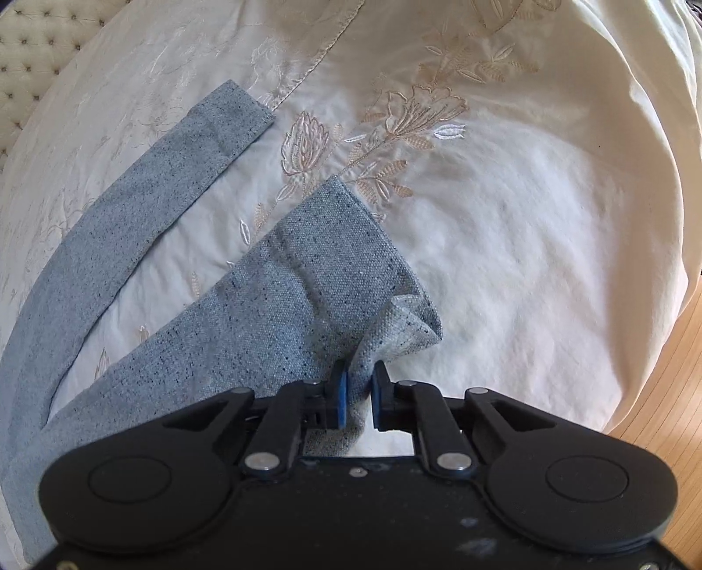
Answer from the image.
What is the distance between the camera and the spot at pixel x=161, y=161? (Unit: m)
Maybe 0.262 m.
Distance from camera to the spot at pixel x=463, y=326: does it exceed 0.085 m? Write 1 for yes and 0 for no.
1
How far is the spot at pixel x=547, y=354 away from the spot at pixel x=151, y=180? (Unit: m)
My estimate is 0.350 m.
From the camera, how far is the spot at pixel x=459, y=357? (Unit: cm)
Close to 14.9 cm.
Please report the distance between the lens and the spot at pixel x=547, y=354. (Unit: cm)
It's roughly 14.7 cm from the lens.
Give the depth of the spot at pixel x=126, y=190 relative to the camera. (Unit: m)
About 0.266 m.
